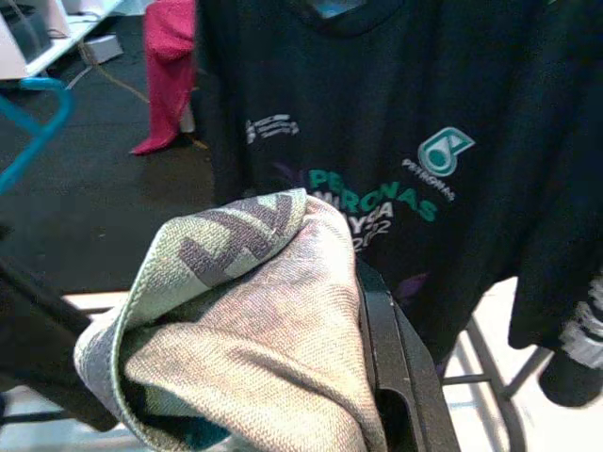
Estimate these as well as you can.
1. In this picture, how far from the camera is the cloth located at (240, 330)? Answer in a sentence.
The z-distance from the camera to the cloth located at (240, 330) is 0.072 m.
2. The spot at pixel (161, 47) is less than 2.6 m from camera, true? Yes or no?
Yes.
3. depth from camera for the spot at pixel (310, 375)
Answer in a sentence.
Relative to the camera, the spot at pixel (310, 375) sits at a depth of 0.064 m.
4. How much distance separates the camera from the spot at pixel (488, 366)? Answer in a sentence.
The spot at pixel (488, 366) lies at roughly 0.699 m from the camera.
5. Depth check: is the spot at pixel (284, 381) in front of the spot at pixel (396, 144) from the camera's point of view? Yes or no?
Yes.
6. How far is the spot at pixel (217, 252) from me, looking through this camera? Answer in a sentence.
The camera is separated from the spot at pixel (217, 252) by 0.077 m.
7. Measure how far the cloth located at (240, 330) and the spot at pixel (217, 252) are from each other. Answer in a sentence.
The distance of the cloth located at (240, 330) from the spot at pixel (217, 252) is about 0.016 m.
